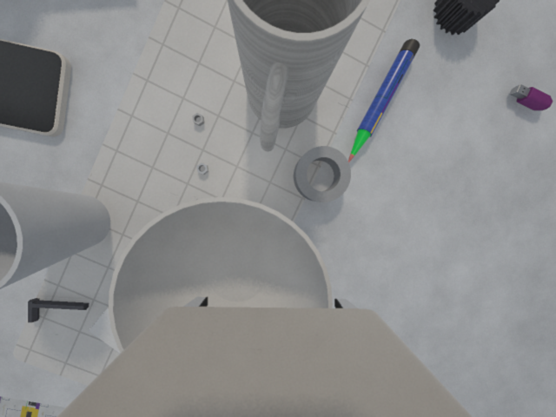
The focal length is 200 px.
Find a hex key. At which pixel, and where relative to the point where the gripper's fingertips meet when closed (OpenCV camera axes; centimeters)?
(51,304), offset (-21.6, 1.8, 3.3)

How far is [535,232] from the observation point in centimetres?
22.3

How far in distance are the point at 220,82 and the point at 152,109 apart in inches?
2.78

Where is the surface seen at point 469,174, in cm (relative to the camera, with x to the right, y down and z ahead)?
(20.6, -3.7, 21.4)

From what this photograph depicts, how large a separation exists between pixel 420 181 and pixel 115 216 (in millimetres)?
315

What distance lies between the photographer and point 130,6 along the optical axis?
18.7 centimetres

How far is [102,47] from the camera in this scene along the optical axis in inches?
7.41

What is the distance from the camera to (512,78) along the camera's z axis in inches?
8.25

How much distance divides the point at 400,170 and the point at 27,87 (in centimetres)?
36.2

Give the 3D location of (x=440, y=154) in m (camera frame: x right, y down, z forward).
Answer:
(0.172, -0.057, 0.211)

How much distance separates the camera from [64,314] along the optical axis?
0.203 metres

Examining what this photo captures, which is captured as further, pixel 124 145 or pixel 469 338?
pixel 469 338

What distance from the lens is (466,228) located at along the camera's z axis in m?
0.218

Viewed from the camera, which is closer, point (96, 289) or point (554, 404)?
point (96, 289)

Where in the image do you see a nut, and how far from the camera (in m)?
(199, 168), 0.197 m

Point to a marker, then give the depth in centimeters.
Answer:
(385, 94), 18.9 centimeters

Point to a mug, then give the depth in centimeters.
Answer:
[289, 55], 9.6 centimeters

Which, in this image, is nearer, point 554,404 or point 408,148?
point 408,148

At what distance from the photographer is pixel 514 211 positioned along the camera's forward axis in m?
0.220

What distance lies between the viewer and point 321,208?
0.685 ft

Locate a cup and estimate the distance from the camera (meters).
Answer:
[45,228], 0.133 meters

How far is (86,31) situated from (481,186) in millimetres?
425

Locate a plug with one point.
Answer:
(532, 97)
